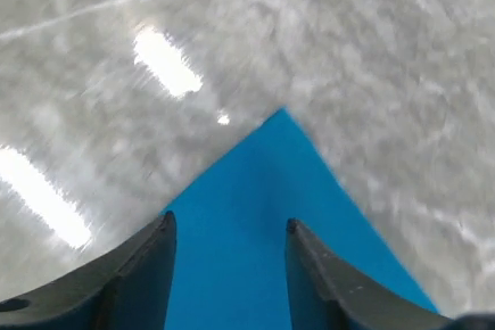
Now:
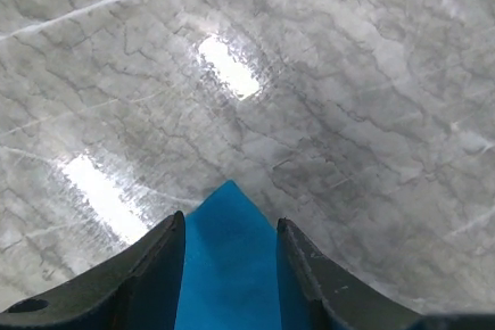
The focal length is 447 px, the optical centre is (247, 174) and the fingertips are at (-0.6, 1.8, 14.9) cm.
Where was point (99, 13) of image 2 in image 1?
out of view
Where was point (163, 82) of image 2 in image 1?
[239, 39]
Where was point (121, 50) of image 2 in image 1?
[211, 15]
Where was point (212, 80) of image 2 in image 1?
[272, 39]
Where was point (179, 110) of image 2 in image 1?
[249, 59]
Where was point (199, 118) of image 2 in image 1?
[263, 65]
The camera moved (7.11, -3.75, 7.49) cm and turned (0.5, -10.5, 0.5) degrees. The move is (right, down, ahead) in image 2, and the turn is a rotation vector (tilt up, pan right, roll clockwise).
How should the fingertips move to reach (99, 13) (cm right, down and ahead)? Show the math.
In image 1: out of view, so can't triangulate
Estimated depth: about 16.4 cm
Right of the camera = (x - centre x) * depth / focal length = (99 - 247) * 16.4 / 447 = -5.4 cm
Down from the camera = (y - centre y) * depth / focal length = (13 - 174) * 16.4 / 447 = -5.9 cm
Offset = (right, down, depth) - fingertips = (-5.4, -5.9, 16.4) - (-0.6, 1.8, 14.9) = (-4.8, -7.7, 1.5) cm
Between the fingers? no
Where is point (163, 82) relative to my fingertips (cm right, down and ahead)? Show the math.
In image 1: (239, 39)
Lens distortion: small
Corrected for the turn = (239, 39) rotated by (-0.5, 10.5, -0.5) degrees = (320, 41)
Disparity in x = 320 - 163 = 157 px
Pixels from centre = 320 - 247 = 73 px
Depth = (focal length * move right - pixels from centre * move ahead) / disparity = (447 * 7.11 - 73 * 7.49) / 157 = (3178.17 - 546.77) / 157 = 2631.4 / 157 = 16.8 cm
Right of the camera = (x - centre x) * depth / focal length = (163 - 247) * 16.8 / 447 = -3.2 cm
Down from the camera = (y - centre y) * depth / focal length = (82 - 174) * 16.8 / 447 = -3.5 cm
Offset = (right, down, depth) - fingertips = (-3.2, -3.5, 16.8) - (-0.6, 1.8, 14.9) = (-2.6, -5.3, 1.9) cm
Between the fingers? no
